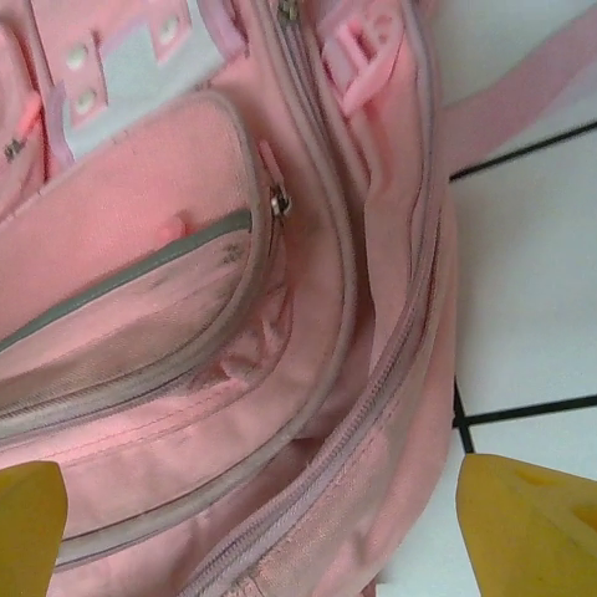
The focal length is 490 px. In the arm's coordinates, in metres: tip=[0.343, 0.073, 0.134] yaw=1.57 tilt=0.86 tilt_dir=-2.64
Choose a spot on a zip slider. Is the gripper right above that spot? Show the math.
Zip slider: pixel (32, 108)
Spot straight below the gripper: (408, 456)
Gap right in the image ~ -0.177 m
Gap up in the image ~ 0.193 m
Image right, in the arm's axes = (cos(yaw), sin(yaw)) = (cos(1.57), sin(1.57)) = (0.001, 1.000)
Image up, in the arm's axes = (-sin(yaw), cos(yaw)) = (-1.000, 0.001)
Move = gap right * image right + gap up * image up = -0.177 * (0.001, 1.000) + 0.193 * (-1.000, 0.001) = (-0.193, -0.177) m
New position = tip + move = (0.343, 0.073) + (-0.193, -0.177) = (0.150, -0.104) m
Distance to move = sqrt((-0.193)**2 + (-0.177)**2) = 0.262 m
Lined up (within 0.02 m)? 0.262 >= 0.02, so no
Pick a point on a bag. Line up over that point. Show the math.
Bag: pixel (100, 249)
Spot straight below the gripper: (408, 456)
Gap right in the image ~ -0.115 m
Gap up in the image ~ 0.093 m
Image right, in the arm's axes = (cos(yaw), sin(yaw)) = (cos(1.57), sin(1.57)) = (0.001, 1.000)
Image up, in the arm's axes = (-sin(yaw), cos(yaw)) = (-1.000, 0.001)
Move = gap right * image right + gap up * image up = -0.115 * (0.001, 1.000) + 0.093 * (-1.000, 0.001) = (-0.093, -0.115) m
New position = tip + move = (0.343, 0.073) + (-0.093, -0.115) = (0.250, -0.042) m
Distance to move = sqrt((-0.093)**2 + (-0.115)**2) = 0.148 m
Already lined up (within 0.02 m)? 0.148 >= 0.02, so no
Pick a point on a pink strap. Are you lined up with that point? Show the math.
Pink strap: pixel (486, 118)
Spot straight below the gripper: (408, 456)
Gap right in the image ~ 0.048 m
Gap up in the image ~ 0.136 m
Image right, in the arm's axes = (cos(yaw), sin(yaw)) = (cos(1.57), sin(1.57)) = (0.001, 1.000)
Image up, in the arm's axes = (-sin(yaw), cos(yaw)) = (-1.000, 0.001)
Move = gap right * image right + gap up * image up = 0.048 * (0.001, 1.000) + 0.136 * (-1.000, 0.001) = (-0.136, 0.048) m
New position = tip + move = (0.343, 0.073) + (-0.136, 0.048) = (0.207, 0.121) m
Distance to move = sqrt((-0.136)**2 + 0.048**2) = 0.144 m
Lined up (within 0.02 m)? 0.144 >= 0.02, so no
